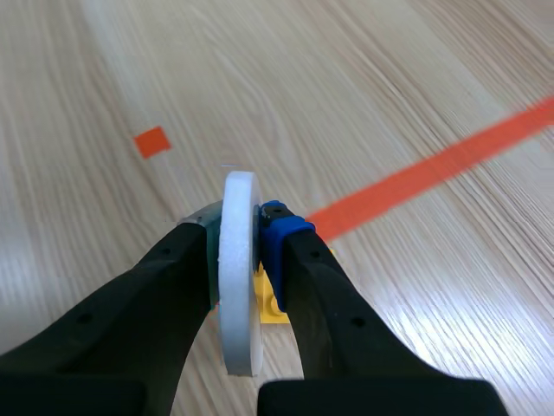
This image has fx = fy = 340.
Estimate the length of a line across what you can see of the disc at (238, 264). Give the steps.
Physical size ≈ 5.9 cm
Opposite edges: (237, 171), (241, 374)
Size in the image = √((241 − 237)² + (374 − 171)²) = 203 px
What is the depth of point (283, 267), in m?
0.102
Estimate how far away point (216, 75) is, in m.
0.252
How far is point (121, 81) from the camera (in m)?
0.245
